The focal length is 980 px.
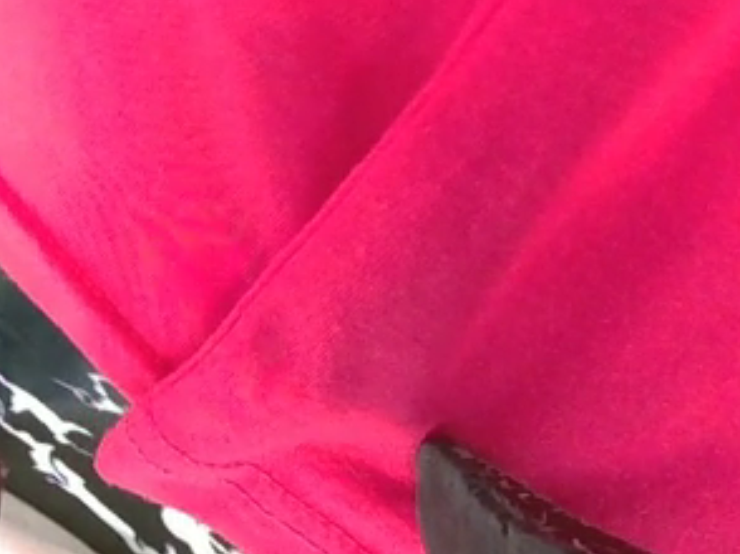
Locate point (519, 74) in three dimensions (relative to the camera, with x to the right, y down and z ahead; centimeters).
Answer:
(1.6, -2.3, 11.5)

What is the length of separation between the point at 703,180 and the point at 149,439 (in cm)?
9.5

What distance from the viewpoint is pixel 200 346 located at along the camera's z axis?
157mm

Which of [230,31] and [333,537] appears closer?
[230,31]

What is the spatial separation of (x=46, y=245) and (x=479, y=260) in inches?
3.00

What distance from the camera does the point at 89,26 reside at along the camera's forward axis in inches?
5.42

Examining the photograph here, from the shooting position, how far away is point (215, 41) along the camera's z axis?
0.132 metres

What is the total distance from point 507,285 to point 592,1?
0.037 meters

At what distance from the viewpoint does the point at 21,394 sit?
20.2 centimetres

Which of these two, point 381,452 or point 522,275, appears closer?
point 522,275

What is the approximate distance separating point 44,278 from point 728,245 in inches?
4.28

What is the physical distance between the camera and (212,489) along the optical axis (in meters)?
0.168

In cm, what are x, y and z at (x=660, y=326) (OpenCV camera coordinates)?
(3.5, 0.6, 12.5)

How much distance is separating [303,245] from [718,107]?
0.177 feet

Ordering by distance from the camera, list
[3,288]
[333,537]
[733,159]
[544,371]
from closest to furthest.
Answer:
[733,159]
[544,371]
[333,537]
[3,288]

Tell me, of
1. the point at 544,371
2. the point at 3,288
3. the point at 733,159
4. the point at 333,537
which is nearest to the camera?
the point at 733,159

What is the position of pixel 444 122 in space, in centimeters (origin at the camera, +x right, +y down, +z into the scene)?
(0.8, -1.8, 12.1)

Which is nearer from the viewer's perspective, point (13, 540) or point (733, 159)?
point (733, 159)

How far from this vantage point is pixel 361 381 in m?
0.141

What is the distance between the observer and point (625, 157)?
117mm

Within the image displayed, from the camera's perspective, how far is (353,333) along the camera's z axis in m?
0.138

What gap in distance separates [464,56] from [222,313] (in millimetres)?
57

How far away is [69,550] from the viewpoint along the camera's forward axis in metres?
0.211
